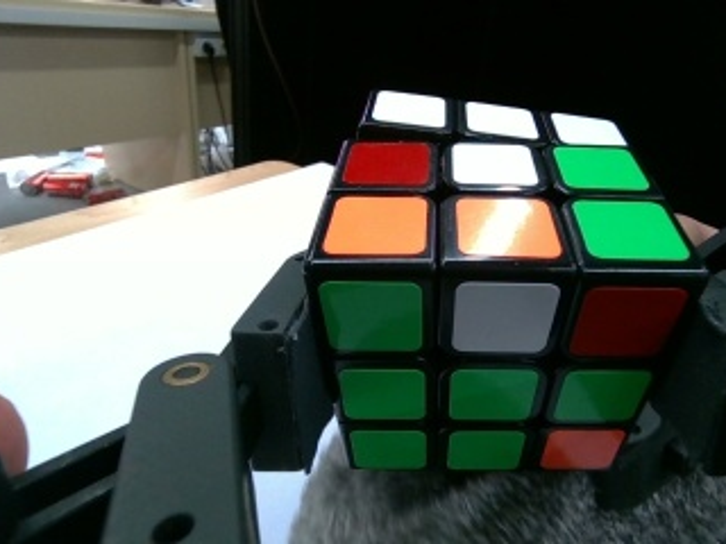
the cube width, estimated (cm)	6.2
